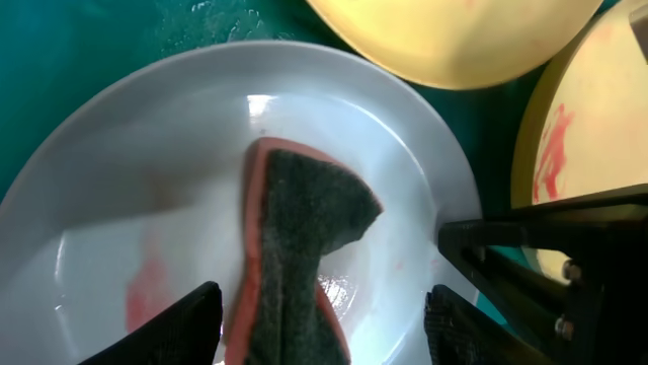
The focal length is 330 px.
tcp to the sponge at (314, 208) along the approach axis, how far approximately 2.5 centimeters
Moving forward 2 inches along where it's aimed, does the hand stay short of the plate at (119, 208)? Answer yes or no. no
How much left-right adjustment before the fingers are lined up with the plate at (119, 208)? left by 7.3 centimeters
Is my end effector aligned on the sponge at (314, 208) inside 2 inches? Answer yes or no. yes
